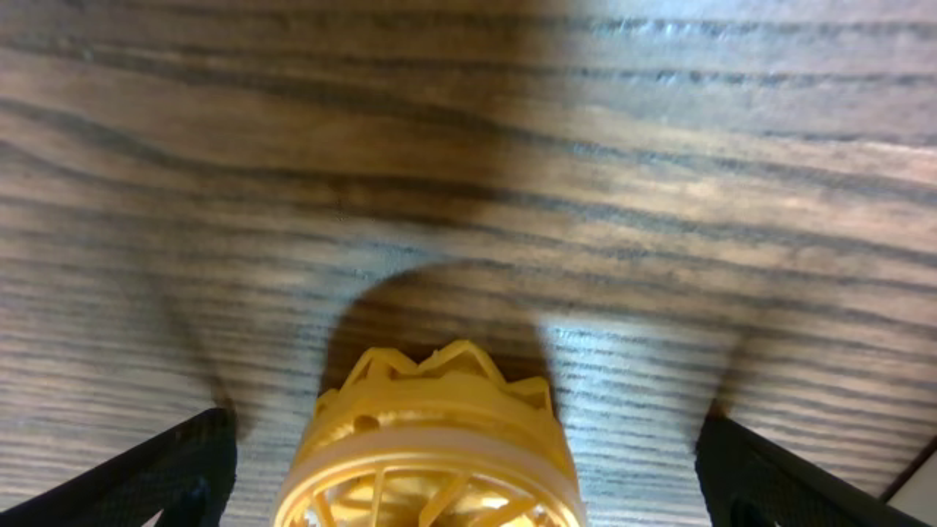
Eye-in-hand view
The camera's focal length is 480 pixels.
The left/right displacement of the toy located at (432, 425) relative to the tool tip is 0.5 cm to the left.
